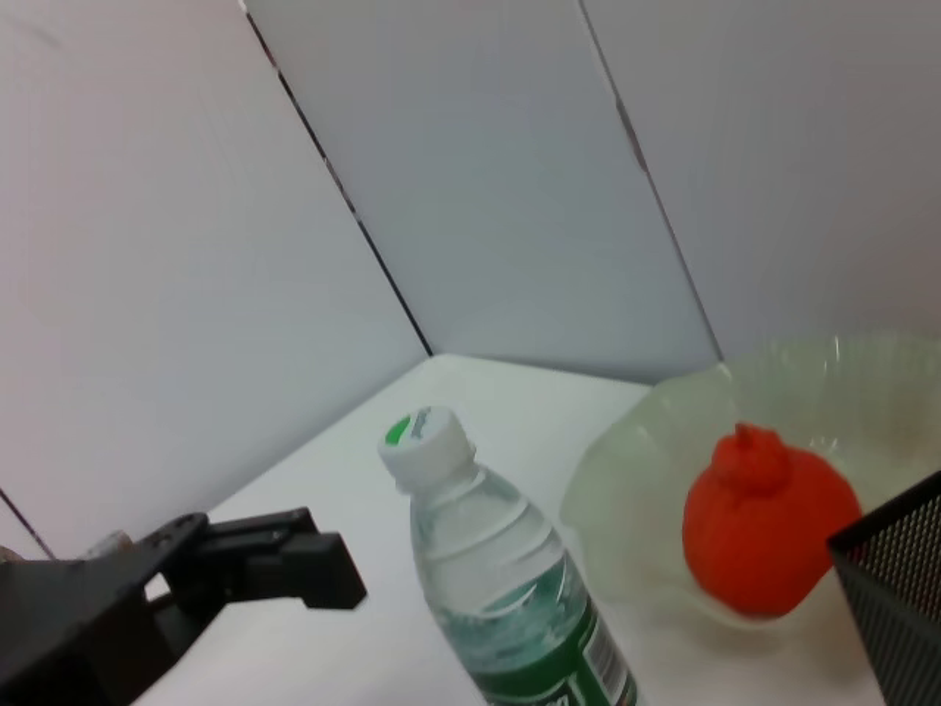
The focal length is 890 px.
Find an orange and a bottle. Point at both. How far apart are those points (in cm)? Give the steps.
Orange: pixel (766, 514), depth ≈ 39.9 cm
Bottle: pixel (499, 583), depth ≈ 33.3 cm
Gap across the image ≈ 12.1 cm
Depth gap = 39.9 - 33.3 = 6.6 cm
Distance = √(gap across the image² + depth gap²) = √(12.1² + 6.6²) = 13.8 cm
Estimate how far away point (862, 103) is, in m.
0.422
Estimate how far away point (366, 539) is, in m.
0.656
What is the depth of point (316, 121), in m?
0.852
